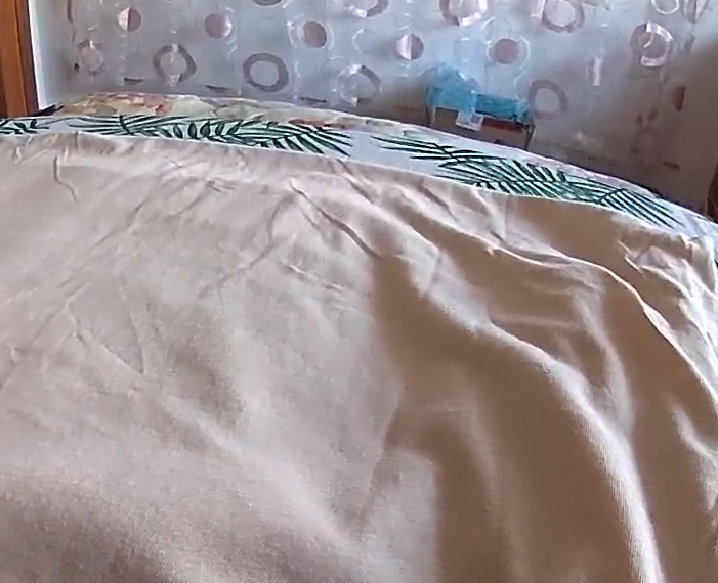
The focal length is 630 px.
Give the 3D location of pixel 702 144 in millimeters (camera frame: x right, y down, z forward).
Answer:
(1128, -546, 1864)

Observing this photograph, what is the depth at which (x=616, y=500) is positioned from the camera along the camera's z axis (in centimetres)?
14.6

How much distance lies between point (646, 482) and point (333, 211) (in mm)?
184

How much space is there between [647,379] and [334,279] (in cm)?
12.0

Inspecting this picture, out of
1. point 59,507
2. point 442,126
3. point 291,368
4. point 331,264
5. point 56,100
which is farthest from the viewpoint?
point 56,100

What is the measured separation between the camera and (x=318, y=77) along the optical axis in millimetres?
1997

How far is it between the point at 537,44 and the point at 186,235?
1.868 meters

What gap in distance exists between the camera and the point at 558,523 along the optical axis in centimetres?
14.4

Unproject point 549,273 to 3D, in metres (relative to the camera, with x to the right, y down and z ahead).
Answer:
(0.077, -0.010, 0.252)

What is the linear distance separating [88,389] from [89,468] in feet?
0.123

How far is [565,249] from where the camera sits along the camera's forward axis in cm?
28.7

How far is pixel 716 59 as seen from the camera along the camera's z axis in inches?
67.82

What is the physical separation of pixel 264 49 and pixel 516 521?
203.9cm

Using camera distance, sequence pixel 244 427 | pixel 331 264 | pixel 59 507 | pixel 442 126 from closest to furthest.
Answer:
1. pixel 59 507
2. pixel 244 427
3. pixel 331 264
4. pixel 442 126

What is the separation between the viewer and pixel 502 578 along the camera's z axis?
0.435 feet

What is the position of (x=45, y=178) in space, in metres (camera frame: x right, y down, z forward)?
(-0.170, -0.072, 0.327)

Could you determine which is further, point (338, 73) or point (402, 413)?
point (338, 73)

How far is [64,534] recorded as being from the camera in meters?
0.127

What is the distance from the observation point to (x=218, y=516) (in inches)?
5.45

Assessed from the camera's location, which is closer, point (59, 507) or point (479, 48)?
point (59, 507)

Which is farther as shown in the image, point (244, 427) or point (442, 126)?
point (442, 126)

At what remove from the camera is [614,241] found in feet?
0.948

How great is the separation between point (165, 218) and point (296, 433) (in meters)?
0.152
